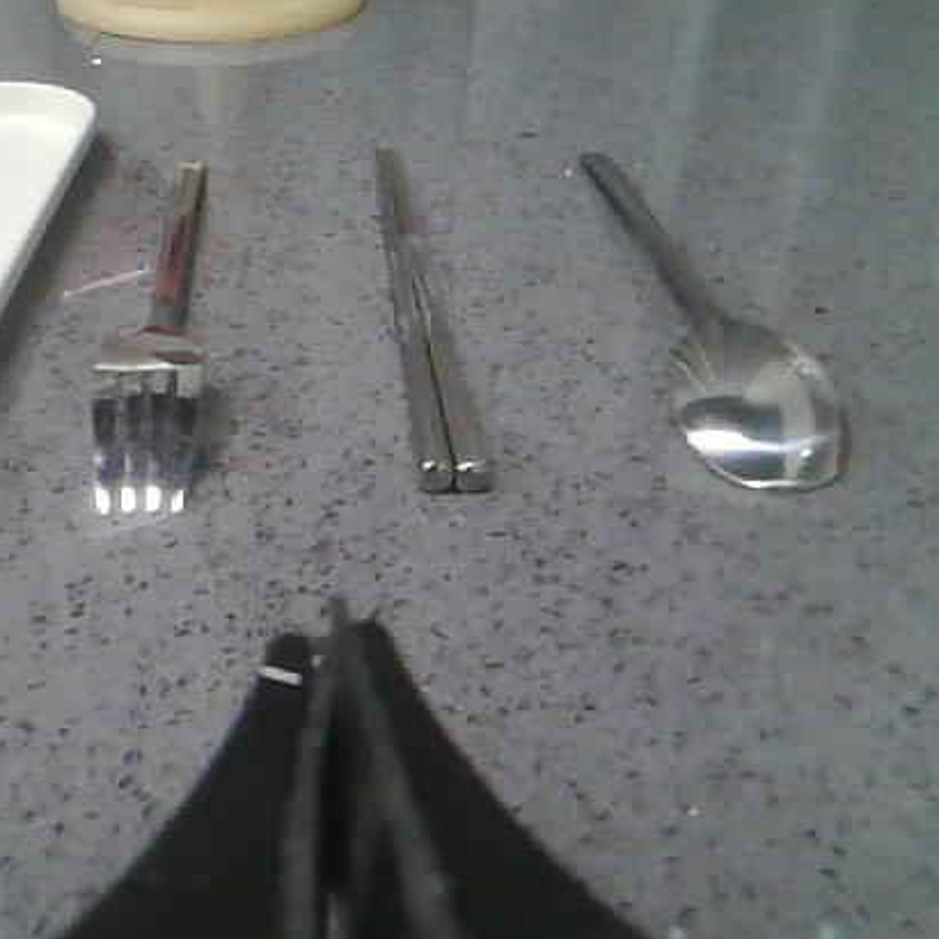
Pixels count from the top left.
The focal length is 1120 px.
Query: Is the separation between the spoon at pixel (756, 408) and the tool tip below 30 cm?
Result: yes
